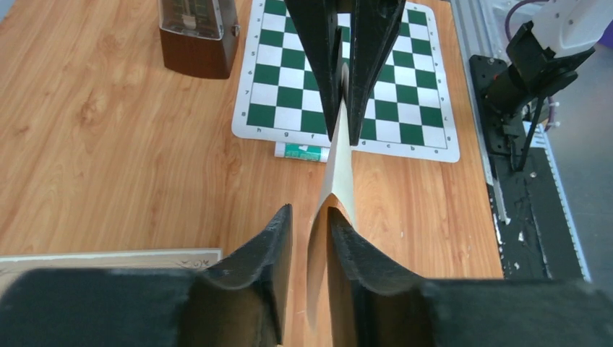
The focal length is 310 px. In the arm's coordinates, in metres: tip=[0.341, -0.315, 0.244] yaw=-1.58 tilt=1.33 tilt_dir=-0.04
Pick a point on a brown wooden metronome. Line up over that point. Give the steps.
Brown wooden metronome: at (196, 37)
Spot straight below the gripper: (286, 276)
Error right in the picture ≈ -0.129 m
Error up in the picture ≈ 0.277 m
Picture right, in the arm's axes = (cos(yaw), sin(yaw)) = (cos(-1.58), sin(-1.58)) = (-0.009, -1.000)
Picture up, in the arm's axes = (-sin(yaw), cos(yaw)) = (1.000, -0.009)
Move = error right * picture right + error up * picture up = -0.129 * (-0.009, -1.000) + 0.277 * (1.000, -0.009) = (0.278, 0.127) m
Target = tip + move = (0.341, -0.315) + (0.278, 0.127) = (0.619, -0.188) m
Distance to move = sqrt(0.278^2 + 0.127^2) = 0.306 m
Already lined up (within 0.02 m)? 0.306 >= 0.02, so no
